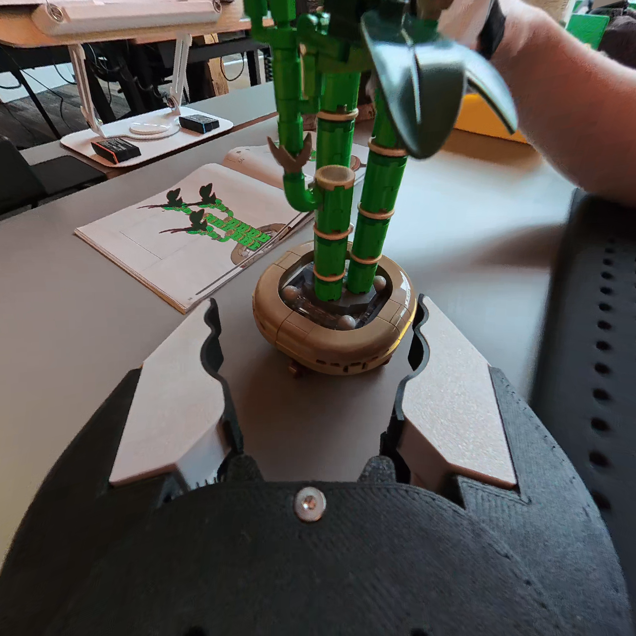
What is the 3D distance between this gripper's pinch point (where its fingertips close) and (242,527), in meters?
0.118

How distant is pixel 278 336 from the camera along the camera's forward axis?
0.149m

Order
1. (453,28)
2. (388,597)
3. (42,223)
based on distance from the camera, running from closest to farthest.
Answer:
(388,597), (453,28), (42,223)

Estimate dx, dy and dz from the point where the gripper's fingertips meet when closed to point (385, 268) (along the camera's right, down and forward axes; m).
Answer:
(0.045, -0.018, 0.022)

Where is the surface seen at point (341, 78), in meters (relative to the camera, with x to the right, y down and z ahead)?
(0.007, -0.077, 0.086)

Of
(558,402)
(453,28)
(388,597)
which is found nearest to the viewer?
(388,597)

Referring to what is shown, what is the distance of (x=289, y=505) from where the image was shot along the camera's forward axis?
5.0 centimetres

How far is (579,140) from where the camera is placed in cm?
24.2

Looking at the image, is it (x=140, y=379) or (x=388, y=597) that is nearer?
(x=388, y=597)

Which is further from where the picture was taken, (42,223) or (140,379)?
(42,223)

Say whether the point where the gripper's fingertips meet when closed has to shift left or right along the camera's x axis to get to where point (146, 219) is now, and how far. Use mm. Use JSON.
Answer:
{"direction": "left", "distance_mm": 187}

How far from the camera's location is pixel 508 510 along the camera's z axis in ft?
0.172

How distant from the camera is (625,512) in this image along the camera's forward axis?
0.124 metres

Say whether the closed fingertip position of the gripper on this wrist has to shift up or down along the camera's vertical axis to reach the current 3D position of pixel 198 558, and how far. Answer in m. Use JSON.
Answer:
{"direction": "down", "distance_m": 0.054}

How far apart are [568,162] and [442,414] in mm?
335

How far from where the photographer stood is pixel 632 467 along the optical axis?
0.136 meters

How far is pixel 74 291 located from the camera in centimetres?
22.7

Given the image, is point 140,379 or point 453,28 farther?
point 453,28

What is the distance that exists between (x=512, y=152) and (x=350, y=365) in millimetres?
507

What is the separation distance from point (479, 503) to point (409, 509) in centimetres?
1.6

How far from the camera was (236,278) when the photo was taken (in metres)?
0.243

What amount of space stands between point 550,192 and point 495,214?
0.364ft

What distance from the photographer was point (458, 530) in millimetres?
46

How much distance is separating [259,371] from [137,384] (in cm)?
10.9

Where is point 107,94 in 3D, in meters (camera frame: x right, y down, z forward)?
(-1.730, -1.839, 2.196)

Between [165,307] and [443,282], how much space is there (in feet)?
0.803

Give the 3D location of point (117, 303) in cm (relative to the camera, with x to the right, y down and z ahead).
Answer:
(-16.6, -1.2, 22.0)
